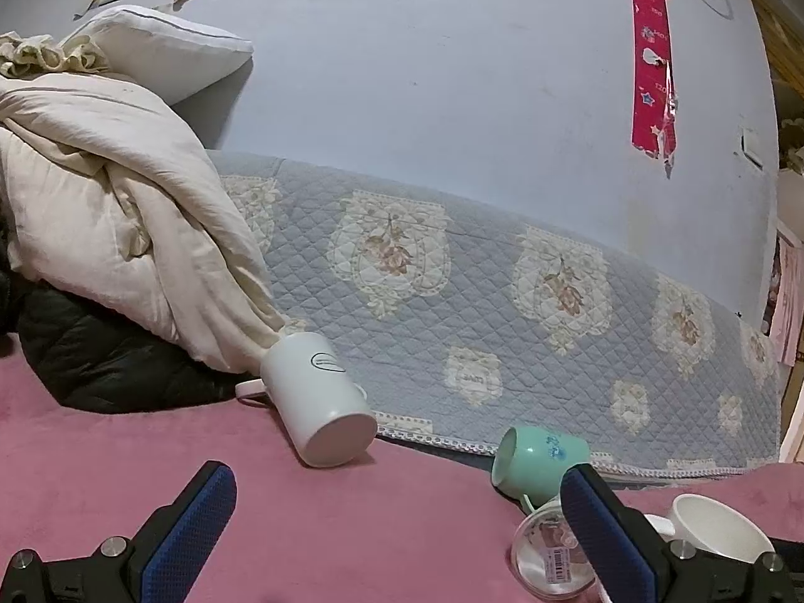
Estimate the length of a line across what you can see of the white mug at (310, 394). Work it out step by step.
Actual size ≈ 13.1 cm
Edges: (265, 352), (366, 448)
Apparent size = √((366 - 265)² + (448 - 352)²) = 139 px
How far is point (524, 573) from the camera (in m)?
0.245
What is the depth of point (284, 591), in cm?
17.7
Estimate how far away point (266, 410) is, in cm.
40.3
